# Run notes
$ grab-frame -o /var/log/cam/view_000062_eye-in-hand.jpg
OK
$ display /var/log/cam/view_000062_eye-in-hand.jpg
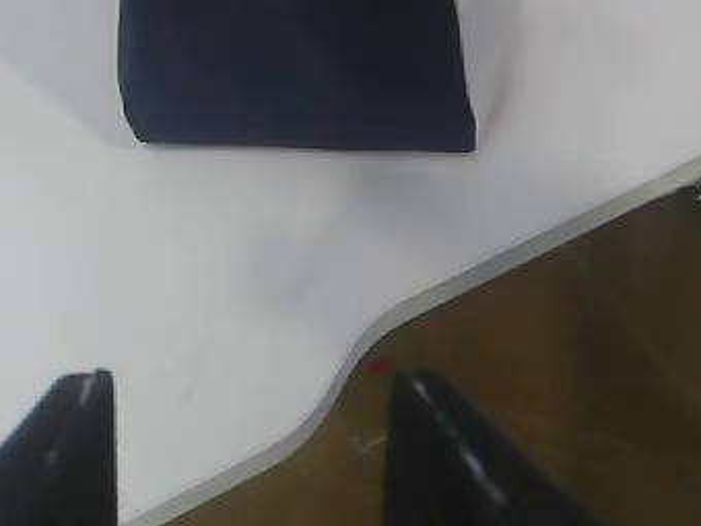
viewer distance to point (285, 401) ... 314 mm
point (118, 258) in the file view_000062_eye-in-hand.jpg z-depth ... 340 mm
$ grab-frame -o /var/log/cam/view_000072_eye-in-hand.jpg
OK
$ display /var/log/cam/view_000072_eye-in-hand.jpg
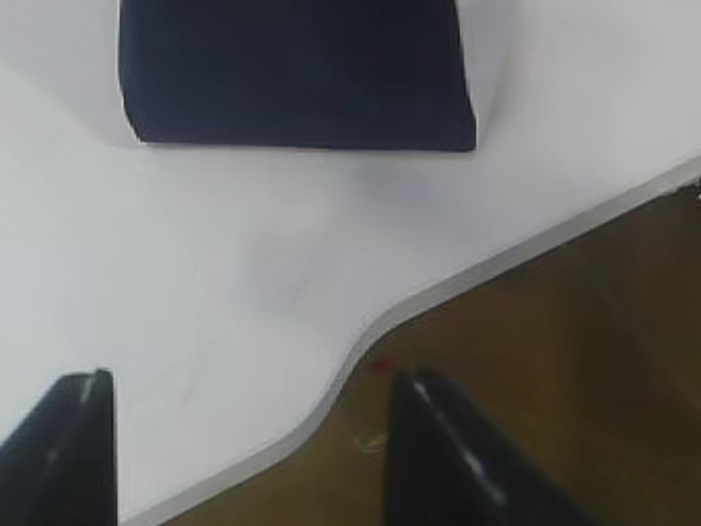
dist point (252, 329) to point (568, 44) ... 169 mm
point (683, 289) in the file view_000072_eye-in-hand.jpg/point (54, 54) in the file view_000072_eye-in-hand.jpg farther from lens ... Point (683, 289) in the file view_000072_eye-in-hand.jpg
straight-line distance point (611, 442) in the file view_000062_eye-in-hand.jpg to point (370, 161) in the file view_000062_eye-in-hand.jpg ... 858 mm
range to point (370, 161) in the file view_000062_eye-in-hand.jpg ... 361 mm
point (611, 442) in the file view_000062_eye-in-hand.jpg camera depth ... 1145 mm
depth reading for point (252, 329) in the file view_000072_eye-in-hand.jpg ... 327 mm
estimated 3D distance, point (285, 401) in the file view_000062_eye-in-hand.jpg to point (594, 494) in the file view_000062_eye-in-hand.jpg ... 869 mm
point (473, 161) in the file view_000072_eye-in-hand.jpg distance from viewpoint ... 364 mm
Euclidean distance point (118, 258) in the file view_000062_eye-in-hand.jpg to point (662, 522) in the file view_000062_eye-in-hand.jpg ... 897 mm
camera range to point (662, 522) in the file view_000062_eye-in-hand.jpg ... 1105 mm
